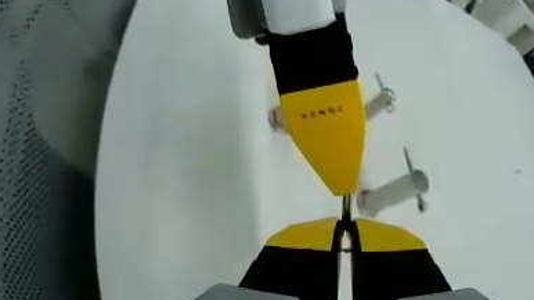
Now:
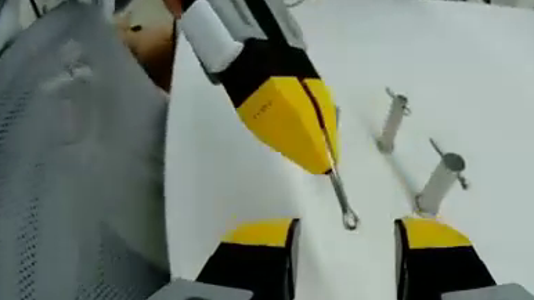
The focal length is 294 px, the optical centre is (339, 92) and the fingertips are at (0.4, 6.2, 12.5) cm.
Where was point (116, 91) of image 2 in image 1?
out of view
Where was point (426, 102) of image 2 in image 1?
[408, 104]
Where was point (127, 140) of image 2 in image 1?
[83, 11]
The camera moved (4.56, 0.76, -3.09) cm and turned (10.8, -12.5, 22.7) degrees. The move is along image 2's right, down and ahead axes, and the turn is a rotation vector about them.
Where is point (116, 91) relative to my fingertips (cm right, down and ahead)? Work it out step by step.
In image 1: out of view, so can't triangulate
Estimated depth ≈ 22.6 cm
Right of the camera ≈ -21.7 cm
Down from the camera ≈ 0.0 cm
From the fingertips = (right, down, depth) − fingertips = (-21.7, 0.0, 22.6) − (0.4, 6.2, 12.5) = (-22.1, -6.2, 10.1) cm
If I closed now, would that point be between the fingertips? no
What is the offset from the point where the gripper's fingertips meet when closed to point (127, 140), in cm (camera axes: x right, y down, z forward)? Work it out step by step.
In image 1: (83, 11)
Lens distortion: too large to triangulate
Estimated depth ≈ 22.1 cm
Right of the camera ≈ -19.9 cm
Down from the camera ≈ 4.5 cm
From the fingertips = (right, down, depth) − fingertips = (-19.9, 4.5, 22.1) − (0.4, 6.2, 12.5) = (-20.3, -1.7, 9.6) cm
If I closed now, would that point be between the fingertips? no
